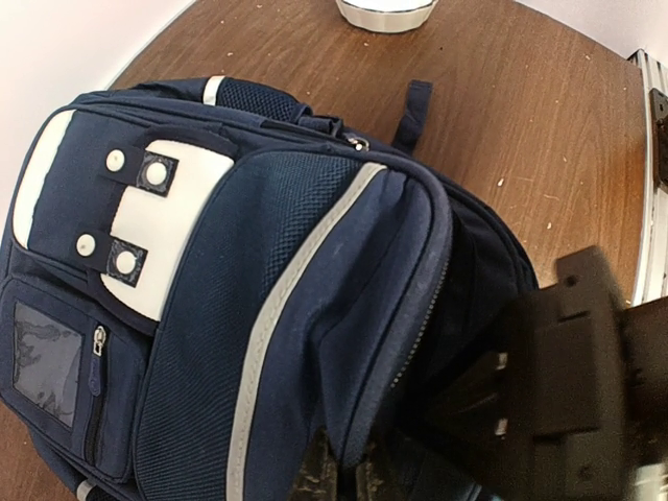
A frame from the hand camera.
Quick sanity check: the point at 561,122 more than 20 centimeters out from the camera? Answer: Yep
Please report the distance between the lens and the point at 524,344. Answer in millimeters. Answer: Approx. 94 millimeters
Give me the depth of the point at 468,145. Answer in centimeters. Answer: Approx. 32.8 centimeters
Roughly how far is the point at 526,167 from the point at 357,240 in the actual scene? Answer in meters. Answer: Approx. 0.291 meters
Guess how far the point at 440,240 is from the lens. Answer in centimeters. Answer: Approx. 9.9 centimeters
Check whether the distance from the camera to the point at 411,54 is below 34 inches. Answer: Yep
